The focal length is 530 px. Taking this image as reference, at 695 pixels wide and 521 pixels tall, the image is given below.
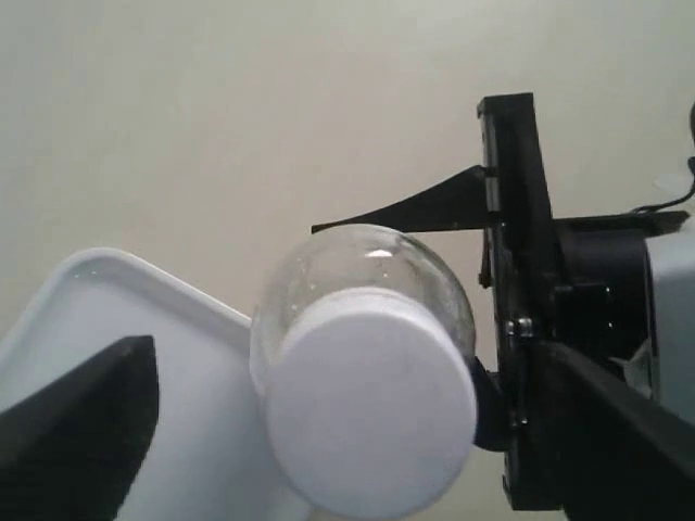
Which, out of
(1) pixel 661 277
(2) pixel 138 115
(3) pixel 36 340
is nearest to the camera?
(1) pixel 661 277

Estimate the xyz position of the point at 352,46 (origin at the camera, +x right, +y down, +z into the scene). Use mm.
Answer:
(5, -133, 376)

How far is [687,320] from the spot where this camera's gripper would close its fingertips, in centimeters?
7.8

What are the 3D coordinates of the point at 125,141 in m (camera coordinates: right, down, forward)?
(-0.136, -0.058, 0.332)

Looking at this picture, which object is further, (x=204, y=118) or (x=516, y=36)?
(x=516, y=36)

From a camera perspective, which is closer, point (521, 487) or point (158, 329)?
point (521, 487)

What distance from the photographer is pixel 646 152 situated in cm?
41.9

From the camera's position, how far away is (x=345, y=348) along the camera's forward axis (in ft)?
0.339

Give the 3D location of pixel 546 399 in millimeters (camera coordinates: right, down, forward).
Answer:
(42, 34, 113)

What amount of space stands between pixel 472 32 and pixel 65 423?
38.9 cm

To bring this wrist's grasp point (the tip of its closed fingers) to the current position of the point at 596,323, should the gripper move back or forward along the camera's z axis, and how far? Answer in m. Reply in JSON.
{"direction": "forward", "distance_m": 0.049}

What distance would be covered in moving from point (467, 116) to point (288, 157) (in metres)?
0.135

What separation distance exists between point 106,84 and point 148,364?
0.274 meters

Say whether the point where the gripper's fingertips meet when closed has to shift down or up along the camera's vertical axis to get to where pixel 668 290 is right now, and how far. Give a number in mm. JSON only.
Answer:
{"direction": "up", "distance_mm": 19}

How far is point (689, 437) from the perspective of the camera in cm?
8.0

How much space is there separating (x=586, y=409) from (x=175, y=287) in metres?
0.264

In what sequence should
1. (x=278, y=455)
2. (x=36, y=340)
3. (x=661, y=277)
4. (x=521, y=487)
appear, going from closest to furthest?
1. (x=278, y=455)
2. (x=661, y=277)
3. (x=521, y=487)
4. (x=36, y=340)

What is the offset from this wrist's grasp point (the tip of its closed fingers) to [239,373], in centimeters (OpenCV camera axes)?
(-6.6, 5.1, 20.4)

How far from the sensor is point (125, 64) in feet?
1.113

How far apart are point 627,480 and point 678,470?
0.014m

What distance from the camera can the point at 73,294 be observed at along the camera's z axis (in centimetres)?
31.0

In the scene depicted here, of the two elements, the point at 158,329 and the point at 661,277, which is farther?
the point at 158,329

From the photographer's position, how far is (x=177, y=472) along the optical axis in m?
0.309

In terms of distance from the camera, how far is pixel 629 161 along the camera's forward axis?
16.32 inches

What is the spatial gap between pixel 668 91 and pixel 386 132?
0.243m

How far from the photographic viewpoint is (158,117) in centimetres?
33.8

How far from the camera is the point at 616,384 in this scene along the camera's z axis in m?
0.097
